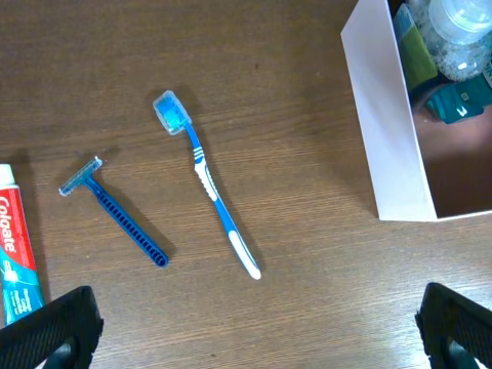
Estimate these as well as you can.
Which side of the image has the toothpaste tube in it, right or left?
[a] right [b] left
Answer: [b] left
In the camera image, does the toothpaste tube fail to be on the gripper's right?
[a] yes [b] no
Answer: [a] yes
